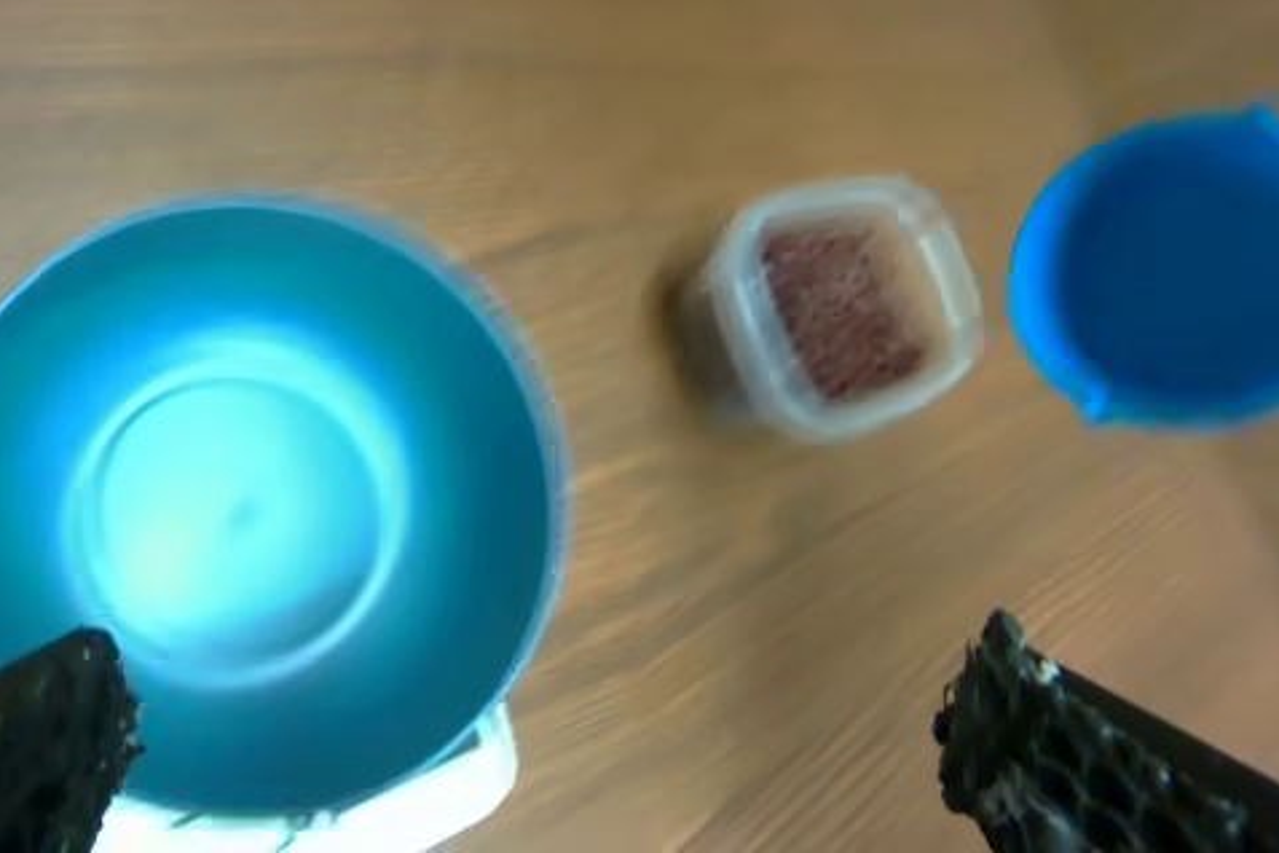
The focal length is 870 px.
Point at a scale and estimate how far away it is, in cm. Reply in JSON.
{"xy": [438, 803], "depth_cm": 31.6}
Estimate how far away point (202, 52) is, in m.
0.36
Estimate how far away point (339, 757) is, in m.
0.24
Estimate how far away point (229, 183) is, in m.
0.35
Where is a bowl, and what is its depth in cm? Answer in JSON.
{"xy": [242, 476], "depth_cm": 28.5}
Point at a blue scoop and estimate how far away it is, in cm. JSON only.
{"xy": [1207, 304], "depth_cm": 24.9}
